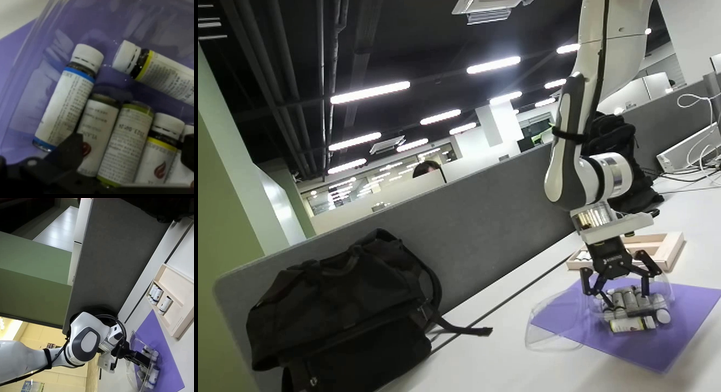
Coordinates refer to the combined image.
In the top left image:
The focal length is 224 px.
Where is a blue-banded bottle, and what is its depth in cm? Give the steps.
Location: (65, 105)
Edge pixels: (45, 151), (92, 47)
Size in the image = √((92 - 45)² + (151 - 47)²) = 114 px
Actual size ≈ 7.8 cm
Distance = focal length × actual size / size in the image = 224 × 7.8 / 114 = 15.3 cm
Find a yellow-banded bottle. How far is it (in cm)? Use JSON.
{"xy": [167, 74], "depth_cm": 15.8}
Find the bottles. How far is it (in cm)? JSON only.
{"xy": [125, 143], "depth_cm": 15.0}
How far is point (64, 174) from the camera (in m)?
0.091
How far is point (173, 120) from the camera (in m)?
0.153
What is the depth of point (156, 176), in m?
0.150
